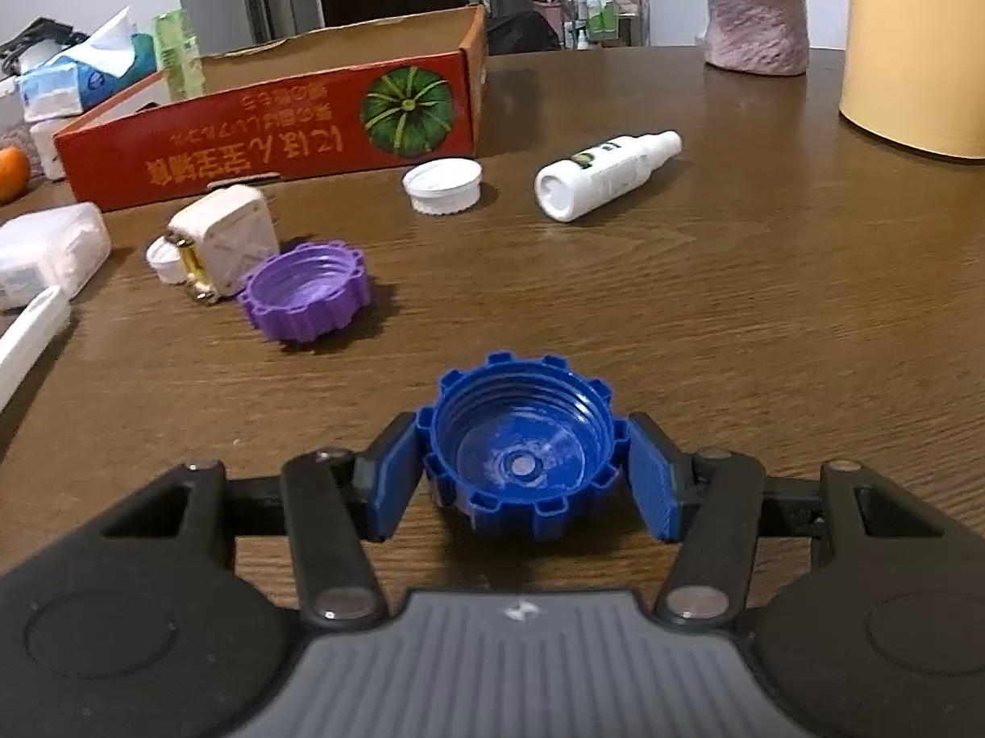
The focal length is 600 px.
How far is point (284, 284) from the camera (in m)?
0.242
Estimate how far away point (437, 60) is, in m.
0.330
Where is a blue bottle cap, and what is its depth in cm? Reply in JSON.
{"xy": [521, 458], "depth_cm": 13.9}
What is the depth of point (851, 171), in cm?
32.5
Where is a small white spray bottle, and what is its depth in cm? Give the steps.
Location: (608, 174)
Opposite edges: (597, 145), (621, 196)
Size in pixels = sqrt((621 - 597)^2 + (196 - 145)^2) = 56 px
Actual size ≈ 2.8 cm
Depth = focal length * actual size / size in pixels = 600 * 2.8 / 56 = 30.0 cm
